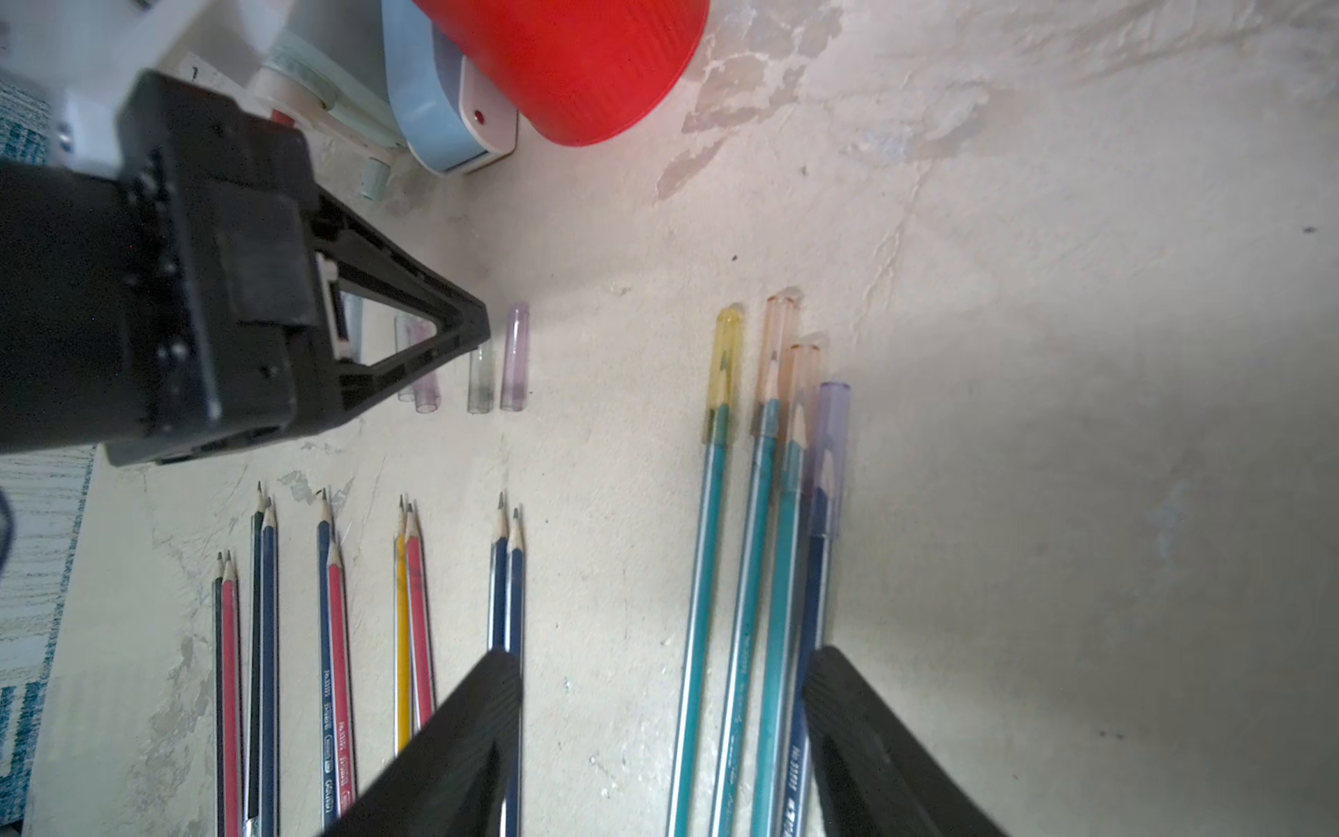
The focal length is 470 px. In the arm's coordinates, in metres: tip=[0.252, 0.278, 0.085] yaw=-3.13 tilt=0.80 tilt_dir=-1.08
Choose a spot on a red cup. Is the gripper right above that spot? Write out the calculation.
Red cup: at (579, 65)
Where the gripper would land: (755, 625)
Offset right in the image ~ -0.057 m
Offset up in the image ~ 0.203 m
Image right, in the arm's axes = (cos(yaw), sin(yaw)) = (cos(-3.13), sin(-3.13)) = (-1.000, -0.012)
Image up, in the arm's axes = (-sin(yaw), cos(yaw)) = (0.012, -1.000)
Move = offset right * image right + offset up * image up = -0.057 * (-1.000, -0.012) + 0.203 * (0.012, -1.000) = (0.059, -0.202) m
Target = tip + move = (0.252, 0.278) + (0.059, -0.202) = (0.311, 0.076) m
Length of the move = sqrt(0.059**2 + (-0.202)**2) = 0.210 m
Lined up (within 0.02 m)? 0.210 >= 0.02, so no
